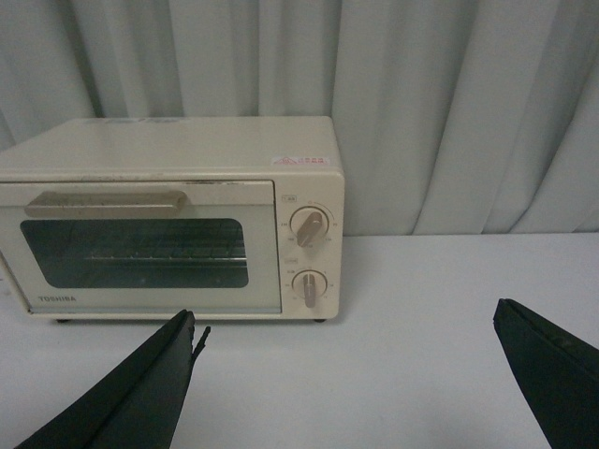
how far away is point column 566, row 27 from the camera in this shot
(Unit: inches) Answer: About 17.5 inches from the camera.
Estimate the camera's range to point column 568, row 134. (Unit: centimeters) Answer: Estimated at 50.7 centimeters.
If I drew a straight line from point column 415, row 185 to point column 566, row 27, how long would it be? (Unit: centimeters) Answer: Approximately 26.0 centimeters.
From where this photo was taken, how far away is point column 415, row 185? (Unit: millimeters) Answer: 569 millimeters or so.
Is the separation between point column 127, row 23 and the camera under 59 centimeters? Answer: yes
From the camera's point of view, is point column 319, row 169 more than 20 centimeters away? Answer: yes
